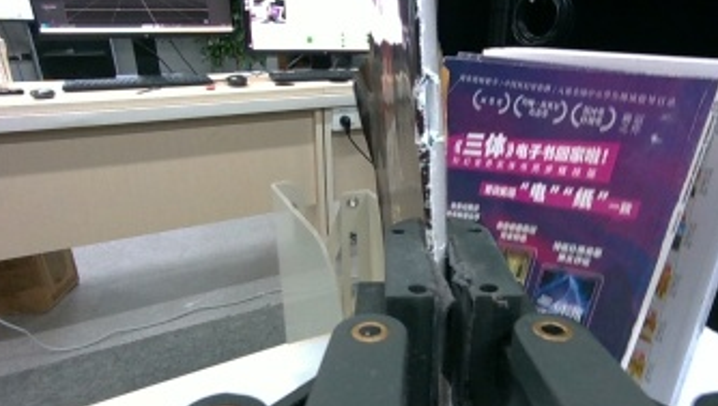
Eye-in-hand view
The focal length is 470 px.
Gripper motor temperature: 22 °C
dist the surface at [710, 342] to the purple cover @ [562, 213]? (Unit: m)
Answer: I get 0.28 m.
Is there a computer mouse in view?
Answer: Yes, on the desk.
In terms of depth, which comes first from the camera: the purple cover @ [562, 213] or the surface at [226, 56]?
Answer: It looks like the purple cover @ [562, 213] is nearer.
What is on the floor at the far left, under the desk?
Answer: A brown cardboard box
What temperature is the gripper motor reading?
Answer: The gripper motor reads 22 °C.
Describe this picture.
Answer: A dark gripper holds a thin upright object in front of a purple cover with Chinese text, with an office desk in the background.
